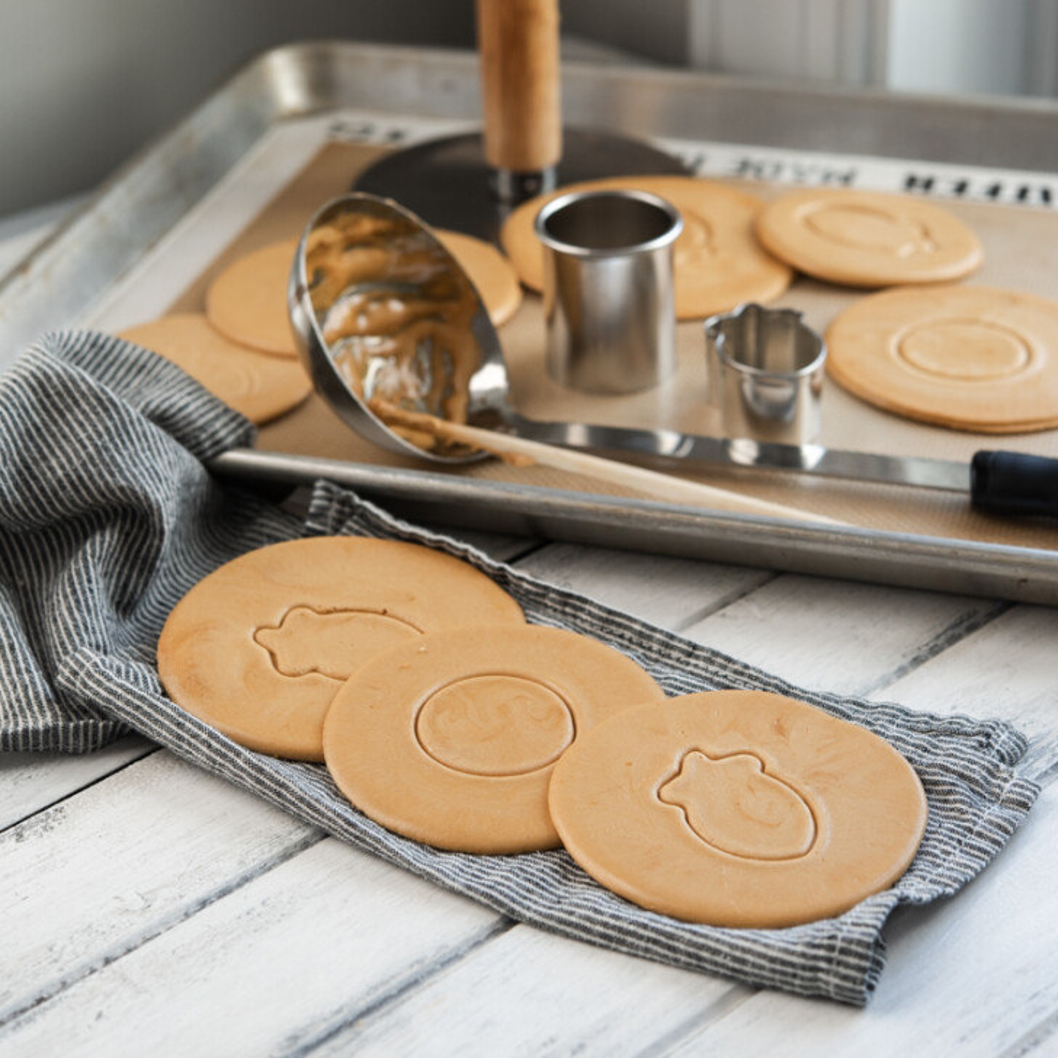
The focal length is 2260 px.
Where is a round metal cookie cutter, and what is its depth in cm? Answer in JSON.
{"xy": [766, 374], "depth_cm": 74.2}
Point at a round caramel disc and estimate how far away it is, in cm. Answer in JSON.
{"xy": [739, 810], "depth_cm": 60.2}
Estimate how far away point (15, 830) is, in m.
0.631
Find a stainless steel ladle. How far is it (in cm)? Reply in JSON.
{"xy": [457, 355], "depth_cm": 78.7}
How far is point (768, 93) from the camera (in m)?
0.979
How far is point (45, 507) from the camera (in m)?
0.694
